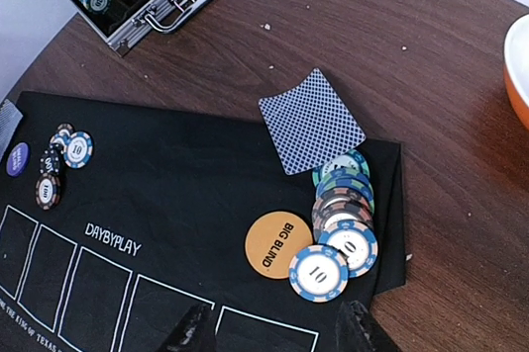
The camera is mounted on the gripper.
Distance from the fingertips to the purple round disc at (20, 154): 41.3 cm.
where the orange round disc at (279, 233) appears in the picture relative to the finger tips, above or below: Above.
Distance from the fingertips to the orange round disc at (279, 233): 13.9 cm.
